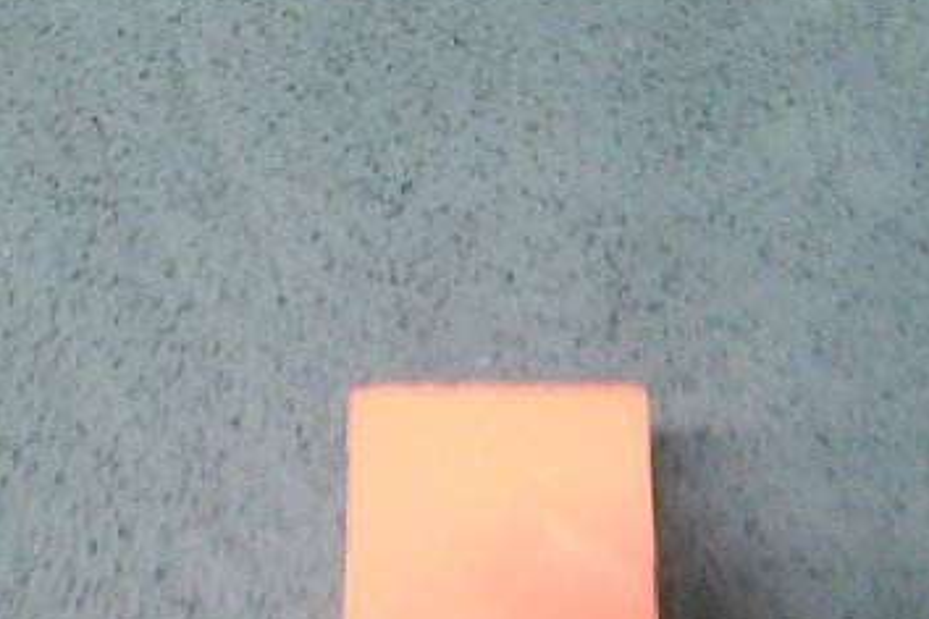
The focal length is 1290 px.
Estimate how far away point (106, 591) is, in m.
0.30
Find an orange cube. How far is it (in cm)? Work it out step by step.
Pixel: (499, 570)
Edges: (345, 575), (657, 575)
Span in the image = 657 - 345 = 312 px
Actual span: about 5.8 cm
Depth = focal length * actual span / span in the image = 1290 * 5.8 / 312 = 24.0 cm
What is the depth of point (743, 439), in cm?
31.8
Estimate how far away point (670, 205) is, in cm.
34.8
